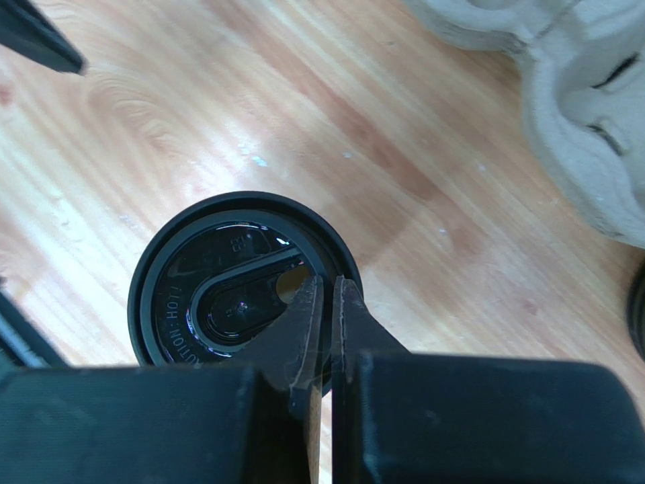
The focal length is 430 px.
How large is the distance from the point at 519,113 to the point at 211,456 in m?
0.24

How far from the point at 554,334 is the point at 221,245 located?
18.9 cm

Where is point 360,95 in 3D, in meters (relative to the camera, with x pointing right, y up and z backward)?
(0.022, 0.083, -0.245)

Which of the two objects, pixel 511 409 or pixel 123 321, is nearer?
pixel 511 409

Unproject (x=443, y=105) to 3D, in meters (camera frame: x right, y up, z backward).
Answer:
(0.066, 0.075, -0.235)

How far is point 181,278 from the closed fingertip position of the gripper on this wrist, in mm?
53

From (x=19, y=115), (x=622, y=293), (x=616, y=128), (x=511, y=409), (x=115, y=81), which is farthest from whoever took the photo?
(x=19, y=115)

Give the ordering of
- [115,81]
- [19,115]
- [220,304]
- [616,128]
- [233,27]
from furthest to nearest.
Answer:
[19,115] > [115,81] > [233,27] > [616,128] > [220,304]

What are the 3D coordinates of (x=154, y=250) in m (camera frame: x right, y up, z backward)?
(-0.062, -0.003, -0.160)

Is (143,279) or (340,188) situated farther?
(340,188)

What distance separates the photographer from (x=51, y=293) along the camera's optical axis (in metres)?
0.32

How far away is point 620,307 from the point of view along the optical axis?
0.743 feet

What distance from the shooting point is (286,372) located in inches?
2.90

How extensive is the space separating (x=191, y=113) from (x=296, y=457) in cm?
25.1

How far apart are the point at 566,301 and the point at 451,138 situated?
0.11 m

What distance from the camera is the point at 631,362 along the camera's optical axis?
0.751 ft

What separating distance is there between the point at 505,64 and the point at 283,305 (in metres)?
0.17

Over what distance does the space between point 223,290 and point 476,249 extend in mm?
148

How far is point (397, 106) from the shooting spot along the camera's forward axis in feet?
0.79

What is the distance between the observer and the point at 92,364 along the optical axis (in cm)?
31.7

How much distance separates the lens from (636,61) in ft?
0.63

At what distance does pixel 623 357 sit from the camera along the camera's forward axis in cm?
22.9

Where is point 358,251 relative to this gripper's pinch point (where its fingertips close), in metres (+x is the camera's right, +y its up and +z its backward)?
(0.021, 0.011, -0.108)

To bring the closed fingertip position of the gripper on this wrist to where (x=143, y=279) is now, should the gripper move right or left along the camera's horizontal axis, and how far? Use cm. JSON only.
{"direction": "left", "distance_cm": 6.7}

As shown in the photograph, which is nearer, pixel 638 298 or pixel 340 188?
pixel 638 298

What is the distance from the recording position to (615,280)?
0.23 metres

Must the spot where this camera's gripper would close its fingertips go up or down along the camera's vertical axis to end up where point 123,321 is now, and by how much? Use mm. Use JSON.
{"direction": "down", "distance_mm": 39}
